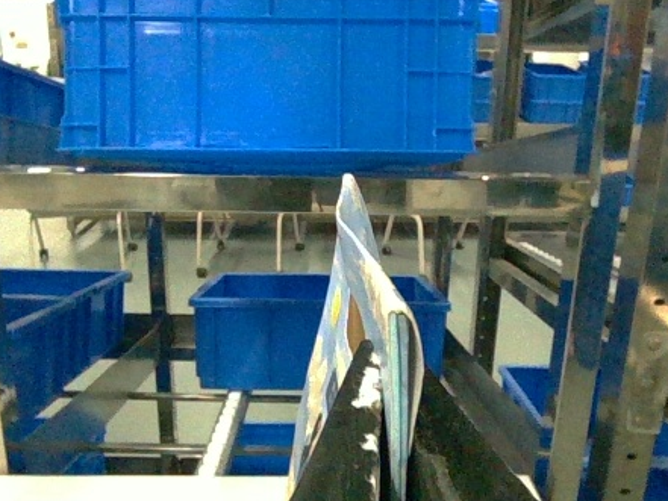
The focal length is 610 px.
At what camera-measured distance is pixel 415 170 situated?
0.640 m

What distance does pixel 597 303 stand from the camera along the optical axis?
65.2 centimetres

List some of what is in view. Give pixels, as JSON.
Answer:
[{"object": "flower gift bag", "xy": [350, 348]}]

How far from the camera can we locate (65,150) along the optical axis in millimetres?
600

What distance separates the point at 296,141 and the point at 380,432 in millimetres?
547

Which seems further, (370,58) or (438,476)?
(370,58)

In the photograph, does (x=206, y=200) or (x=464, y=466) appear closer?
(x=464, y=466)

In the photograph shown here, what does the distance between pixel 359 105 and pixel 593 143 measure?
0.776ft

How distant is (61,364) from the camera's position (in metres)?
1.064

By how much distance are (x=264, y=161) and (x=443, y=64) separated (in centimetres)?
20.1

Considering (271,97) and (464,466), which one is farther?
(271,97)

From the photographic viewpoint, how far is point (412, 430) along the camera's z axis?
7.8 cm

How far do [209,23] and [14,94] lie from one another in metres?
0.483

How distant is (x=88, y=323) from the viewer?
3.893ft

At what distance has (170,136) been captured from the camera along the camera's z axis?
1.974 ft

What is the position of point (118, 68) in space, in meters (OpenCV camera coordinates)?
(-0.213, -0.180, 0.592)

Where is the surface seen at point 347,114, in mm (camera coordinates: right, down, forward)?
(13, -136, 603)

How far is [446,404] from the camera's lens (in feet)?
0.258
